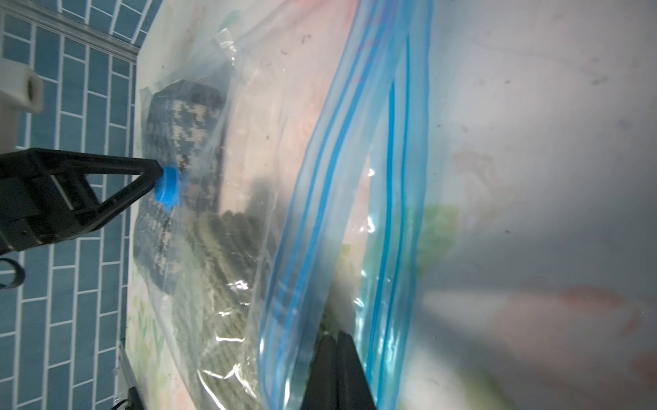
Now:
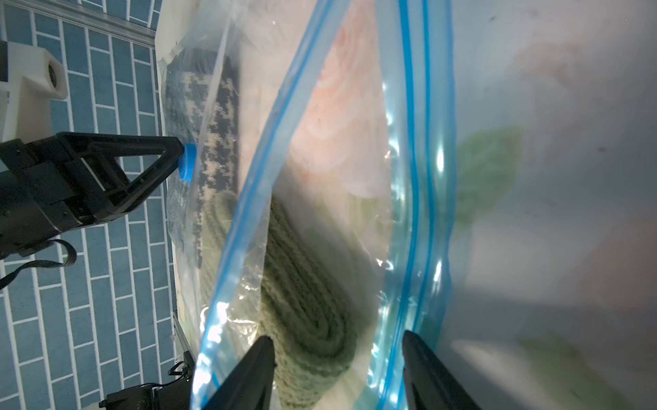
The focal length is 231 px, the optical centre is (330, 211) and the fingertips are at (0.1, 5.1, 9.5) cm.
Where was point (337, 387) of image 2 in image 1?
out of view
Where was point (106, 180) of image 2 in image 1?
[76, 199]
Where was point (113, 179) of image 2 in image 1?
[83, 198]
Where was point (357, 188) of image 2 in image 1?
[335, 234]
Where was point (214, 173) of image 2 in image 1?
[195, 195]
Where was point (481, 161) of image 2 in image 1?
[431, 227]
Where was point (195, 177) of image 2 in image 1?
[174, 199]
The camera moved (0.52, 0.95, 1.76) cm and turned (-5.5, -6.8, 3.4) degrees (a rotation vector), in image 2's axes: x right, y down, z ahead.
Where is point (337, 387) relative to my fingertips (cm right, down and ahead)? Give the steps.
Match in image 1: out of view, so can't triangulate
Depth by eye ≈ 14.1 cm
Right of the camera ≈ 0.4 cm
Down from the camera ≈ 10.0 cm
Offset = (right, down, depth) - fingertips = (0.4, 10.0, 14.1) - (0.1, 5.1, 9.5) = (0.3, 4.9, 4.6) cm
Between the fingers? no
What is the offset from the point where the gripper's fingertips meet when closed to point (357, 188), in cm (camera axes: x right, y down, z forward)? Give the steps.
Match in image 1: (335, 234)
Lens distortion: small, but non-square pixels can throw off triangulation
Depth by eye ≈ 11.7 cm
Right of the camera = (x - centre x) × depth / focal length = (357 - 330) × 11.7 / 231 = 1.4 cm
Down from the camera = (y - centre y) × depth / focal length = (188 - 211) × 11.7 / 231 = -1.2 cm
Offset = (right, down, depth) - fingertips = (1.4, -1.2, 11.7) - (0.1, 5.1, 9.5) = (1.3, -6.3, 2.2) cm
Between the fingers? no
